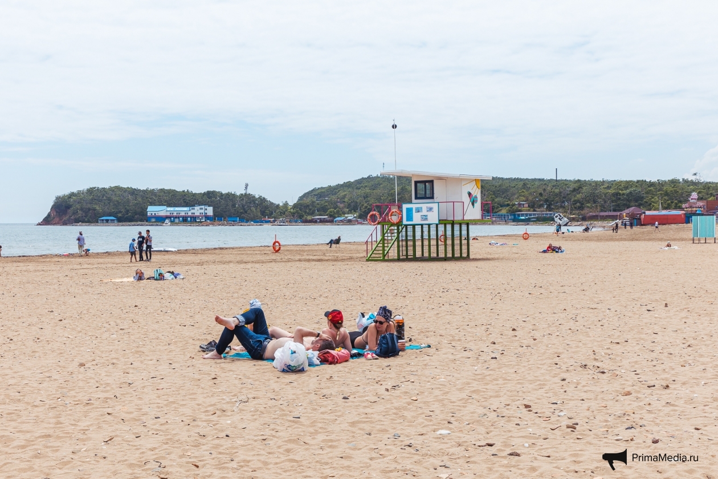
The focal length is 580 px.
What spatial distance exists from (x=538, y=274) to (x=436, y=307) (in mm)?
8698

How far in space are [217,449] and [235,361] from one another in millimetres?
3505

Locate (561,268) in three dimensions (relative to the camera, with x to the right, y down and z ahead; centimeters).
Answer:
(826, 118, 2358)

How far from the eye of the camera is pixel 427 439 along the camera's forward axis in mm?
5441

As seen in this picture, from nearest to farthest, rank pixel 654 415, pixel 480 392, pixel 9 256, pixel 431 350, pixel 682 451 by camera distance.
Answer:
pixel 682 451 < pixel 654 415 < pixel 480 392 < pixel 431 350 < pixel 9 256

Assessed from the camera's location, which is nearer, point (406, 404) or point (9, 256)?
point (406, 404)

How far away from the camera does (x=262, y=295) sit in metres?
16.3

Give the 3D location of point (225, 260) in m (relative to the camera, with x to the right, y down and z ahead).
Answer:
(-8.08, 1.26, 34.88)

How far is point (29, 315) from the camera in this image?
515 inches

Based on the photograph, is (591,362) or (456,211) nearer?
(591,362)

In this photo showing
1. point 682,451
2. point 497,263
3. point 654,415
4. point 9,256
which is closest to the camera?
point 682,451

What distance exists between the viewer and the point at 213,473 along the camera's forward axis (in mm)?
4742

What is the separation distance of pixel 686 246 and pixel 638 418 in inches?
1446

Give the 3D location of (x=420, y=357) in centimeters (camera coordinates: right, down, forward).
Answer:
(93, 178, 872)

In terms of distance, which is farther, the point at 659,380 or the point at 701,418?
the point at 659,380

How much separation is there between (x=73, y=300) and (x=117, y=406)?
1042 cm

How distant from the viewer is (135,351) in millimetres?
9344

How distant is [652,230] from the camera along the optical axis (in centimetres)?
7044

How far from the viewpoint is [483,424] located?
579cm

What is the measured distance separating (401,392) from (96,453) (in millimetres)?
3397

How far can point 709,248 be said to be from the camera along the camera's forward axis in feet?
109

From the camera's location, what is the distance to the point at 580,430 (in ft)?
18.2

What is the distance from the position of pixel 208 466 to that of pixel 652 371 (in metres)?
5.76
